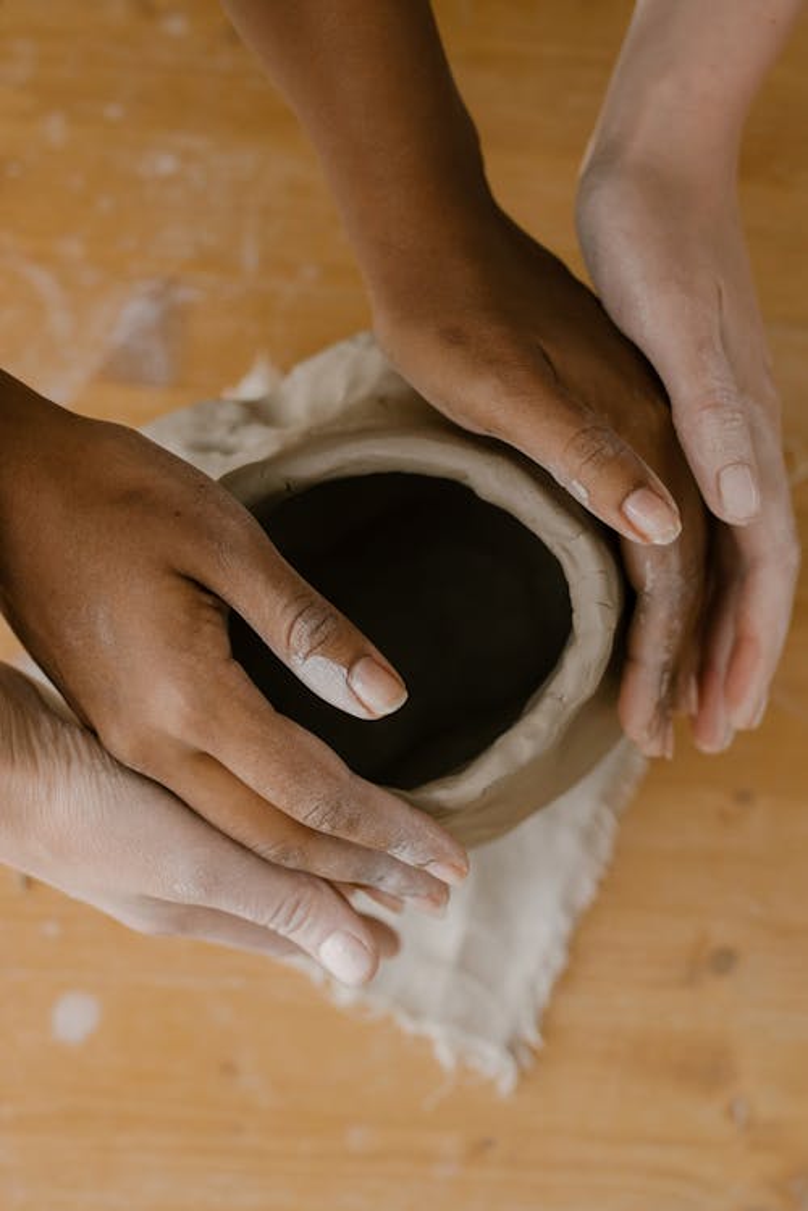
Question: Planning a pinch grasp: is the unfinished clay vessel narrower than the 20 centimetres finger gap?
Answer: Yes

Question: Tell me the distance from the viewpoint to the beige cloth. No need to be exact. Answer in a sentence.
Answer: The camera's distance to the beige cloth comes out to 65 centimetres.

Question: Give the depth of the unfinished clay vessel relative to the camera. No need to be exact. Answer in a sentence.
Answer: The scene depth at the unfinished clay vessel is 58 centimetres.

